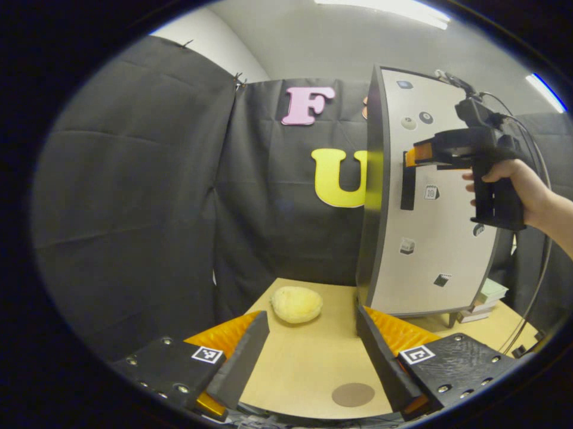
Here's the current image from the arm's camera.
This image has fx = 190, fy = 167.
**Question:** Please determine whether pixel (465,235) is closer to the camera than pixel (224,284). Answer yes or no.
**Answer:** Yes.

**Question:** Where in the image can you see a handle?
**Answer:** (407,187)

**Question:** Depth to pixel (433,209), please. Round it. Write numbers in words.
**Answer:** Thirty-six centimetres.

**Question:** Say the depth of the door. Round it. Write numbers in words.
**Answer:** Thirty-six centimetres.

